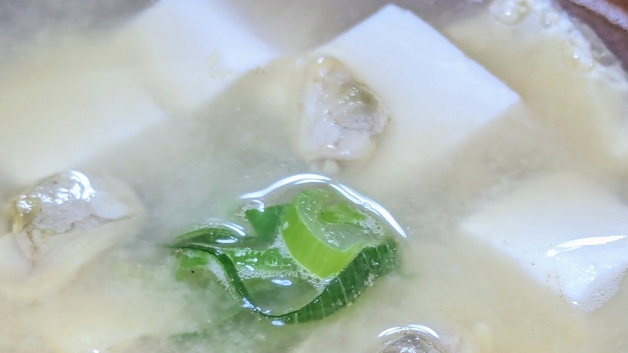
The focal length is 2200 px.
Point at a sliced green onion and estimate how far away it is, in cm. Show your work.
Position in the image: (291, 255)
Opposite edges: (177, 263), (396, 249)
Size in the image = sqrt((396 - 177)^2 + (263 - 249)^2) = 219 px
True size: about 1.9 cm
Distance from the camera = focal length * true size / size in the image = 2200 * 1.9 / 219 = 19.1 cm
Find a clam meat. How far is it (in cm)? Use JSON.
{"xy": [59, 231], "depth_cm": 19.2}
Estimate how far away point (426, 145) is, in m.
0.206
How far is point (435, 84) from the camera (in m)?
0.210
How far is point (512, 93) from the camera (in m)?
0.209
